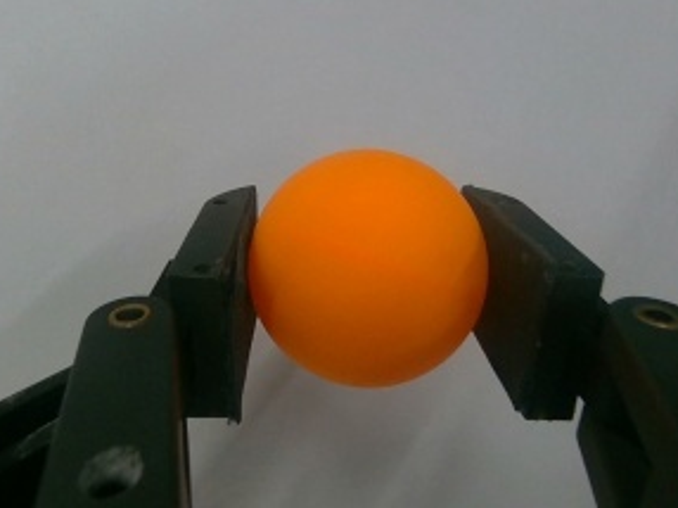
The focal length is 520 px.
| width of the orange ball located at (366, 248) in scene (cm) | 4.1 |
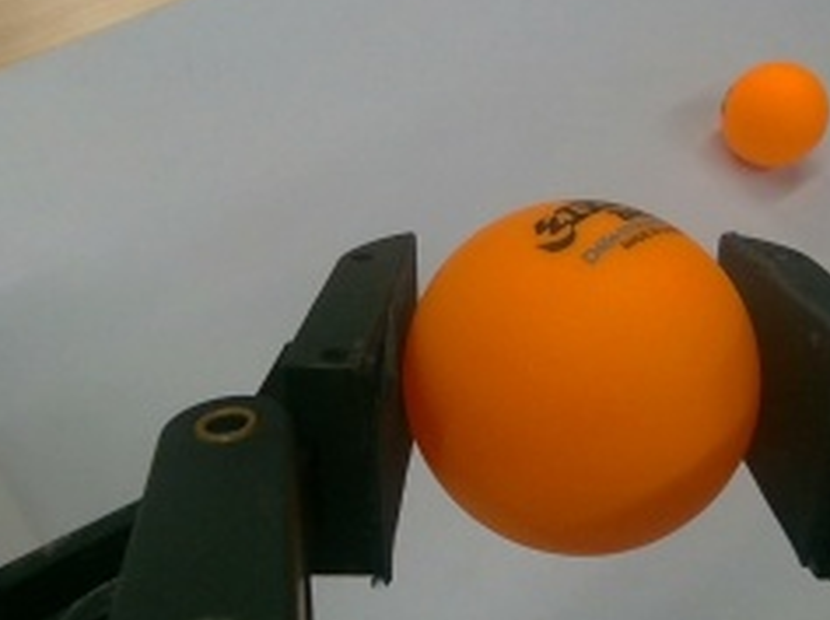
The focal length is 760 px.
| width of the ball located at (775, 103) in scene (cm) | 3.8 |
